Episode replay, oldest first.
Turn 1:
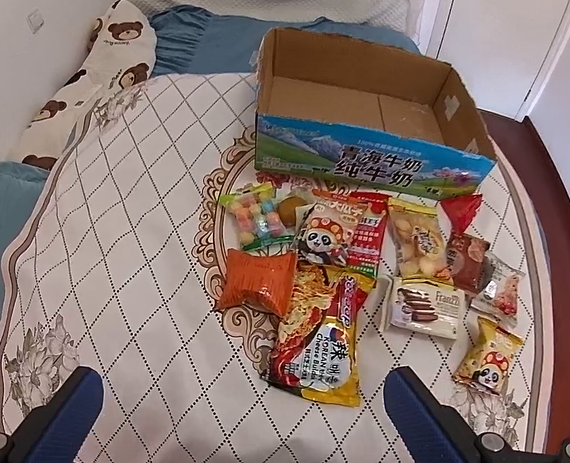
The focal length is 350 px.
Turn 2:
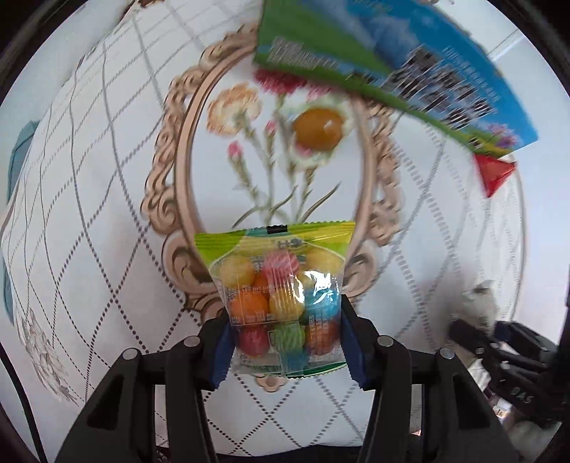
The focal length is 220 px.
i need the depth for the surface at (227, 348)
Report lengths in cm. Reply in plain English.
Close to 8.1 cm.
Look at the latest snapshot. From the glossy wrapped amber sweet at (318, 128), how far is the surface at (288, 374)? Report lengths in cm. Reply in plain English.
I get 16.1 cm.
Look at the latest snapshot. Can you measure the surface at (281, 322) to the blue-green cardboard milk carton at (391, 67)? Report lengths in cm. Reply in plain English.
It comes to 19.1 cm.
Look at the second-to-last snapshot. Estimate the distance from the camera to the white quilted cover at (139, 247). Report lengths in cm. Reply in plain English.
41.7 cm.
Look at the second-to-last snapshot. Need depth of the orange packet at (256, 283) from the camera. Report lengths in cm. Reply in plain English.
Somewhere near 37.5 cm.
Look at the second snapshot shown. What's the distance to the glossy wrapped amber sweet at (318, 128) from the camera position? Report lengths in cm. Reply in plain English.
Depth: 14.8 cm.
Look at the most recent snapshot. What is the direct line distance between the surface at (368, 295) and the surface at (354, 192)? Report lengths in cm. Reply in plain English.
Somewhere around 8.2 cm.
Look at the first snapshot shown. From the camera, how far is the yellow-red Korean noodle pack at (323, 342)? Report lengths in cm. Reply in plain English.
Depth: 35.4 cm.
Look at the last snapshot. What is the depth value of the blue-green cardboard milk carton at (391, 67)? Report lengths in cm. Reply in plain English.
Its depth is about 11.4 cm.
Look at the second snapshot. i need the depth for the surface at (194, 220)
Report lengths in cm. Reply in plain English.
About 14.5 cm from the camera.
